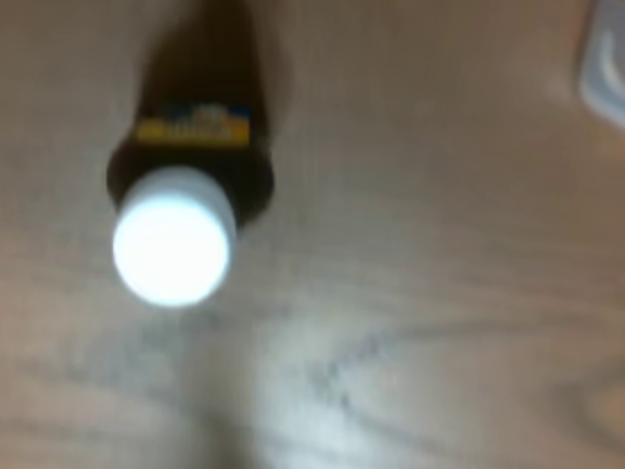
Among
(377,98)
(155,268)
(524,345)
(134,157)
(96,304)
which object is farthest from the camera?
(524,345)

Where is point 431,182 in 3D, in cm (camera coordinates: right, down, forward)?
(4.6, -2.0, 29.6)

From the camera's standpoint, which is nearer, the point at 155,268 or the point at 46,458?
the point at 155,268

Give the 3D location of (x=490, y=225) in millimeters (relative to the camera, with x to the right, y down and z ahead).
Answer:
(71, -3, 304)

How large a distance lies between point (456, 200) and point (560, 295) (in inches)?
2.51

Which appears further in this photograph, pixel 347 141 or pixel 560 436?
pixel 560 436

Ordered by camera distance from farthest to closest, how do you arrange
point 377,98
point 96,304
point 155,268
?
point 96,304
point 377,98
point 155,268

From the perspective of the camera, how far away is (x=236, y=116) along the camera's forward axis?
0.26 metres

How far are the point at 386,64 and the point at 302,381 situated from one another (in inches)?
5.51

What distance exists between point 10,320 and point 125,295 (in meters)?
0.05

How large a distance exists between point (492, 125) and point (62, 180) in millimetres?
169

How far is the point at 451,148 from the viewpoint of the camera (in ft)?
0.96

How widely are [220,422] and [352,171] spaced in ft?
0.42

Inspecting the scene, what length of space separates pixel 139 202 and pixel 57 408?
182 millimetres

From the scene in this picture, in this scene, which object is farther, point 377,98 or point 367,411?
point 367,411

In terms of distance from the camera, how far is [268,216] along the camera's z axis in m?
0.30

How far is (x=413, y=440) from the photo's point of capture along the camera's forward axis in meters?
0.34

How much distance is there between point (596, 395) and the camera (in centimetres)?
33.6

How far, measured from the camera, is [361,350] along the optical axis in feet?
1.05

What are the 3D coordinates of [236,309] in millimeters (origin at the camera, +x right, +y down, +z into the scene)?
(-33, 32, 310)

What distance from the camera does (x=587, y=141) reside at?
29.4 cm

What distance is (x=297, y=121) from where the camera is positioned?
28.4cm

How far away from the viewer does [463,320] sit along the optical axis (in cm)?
31.8
